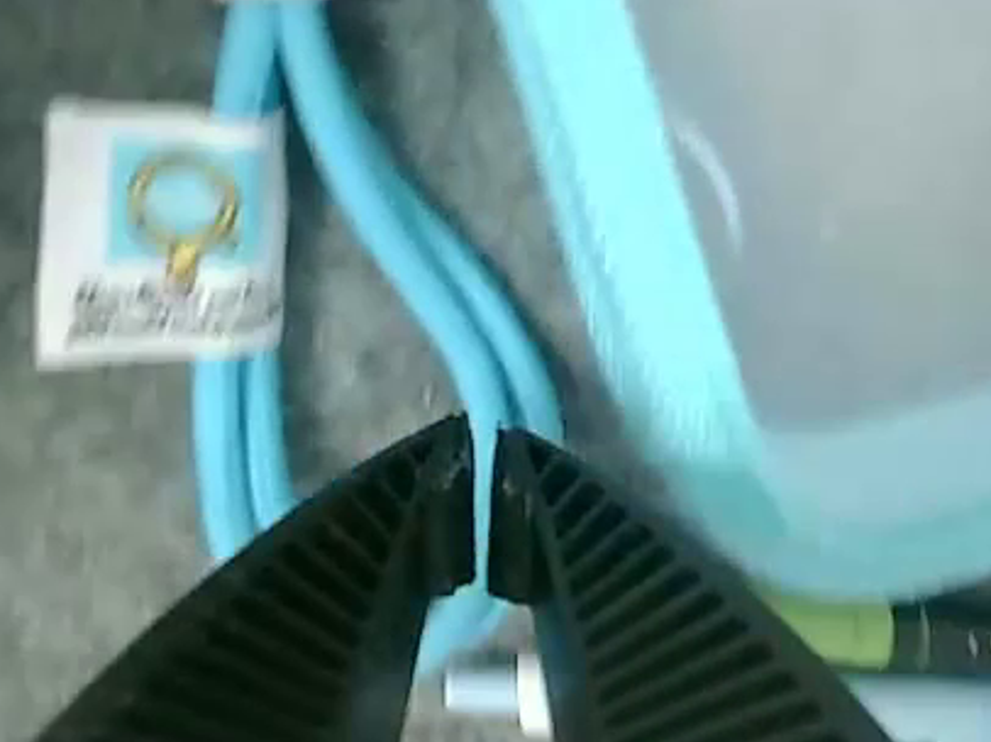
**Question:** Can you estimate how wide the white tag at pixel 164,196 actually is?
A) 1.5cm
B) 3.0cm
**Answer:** B

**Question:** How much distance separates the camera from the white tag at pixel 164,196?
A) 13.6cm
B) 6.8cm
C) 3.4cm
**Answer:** A

